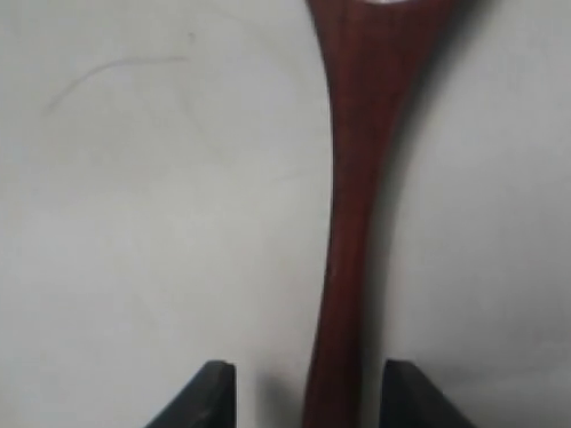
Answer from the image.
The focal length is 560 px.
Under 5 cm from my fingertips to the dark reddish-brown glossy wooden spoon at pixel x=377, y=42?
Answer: no
